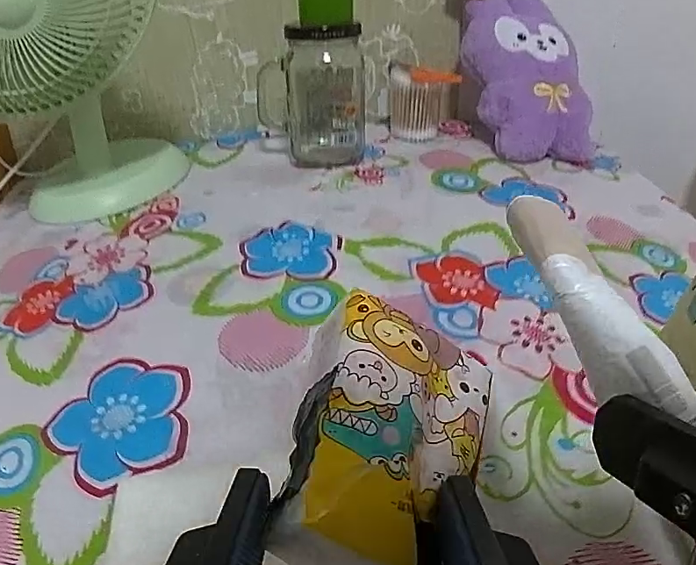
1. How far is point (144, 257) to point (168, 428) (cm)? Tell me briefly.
A string stretched from point (144, 257) to point (168, 428) would measure 18.0 centimetres.
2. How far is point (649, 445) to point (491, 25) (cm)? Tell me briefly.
A string stretched from point (649, 445) to point (491, 25) would measure 55.2 centimetres.
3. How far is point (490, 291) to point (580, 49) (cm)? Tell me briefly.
A string stretched from point (490, 291) to point (580, 49) would measure 48.2 centimetres.
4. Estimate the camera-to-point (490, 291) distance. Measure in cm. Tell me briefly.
The camera is separated from point (490, 291) by 34.8 centimetres.
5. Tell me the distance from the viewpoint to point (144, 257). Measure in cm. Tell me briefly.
The distance between the lens and point (144, 257) is 39.6 centimetres.
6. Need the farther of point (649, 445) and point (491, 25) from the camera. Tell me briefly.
Of point (649, 445) and point (491, 25), the one farther from the camera is point (491, 25).
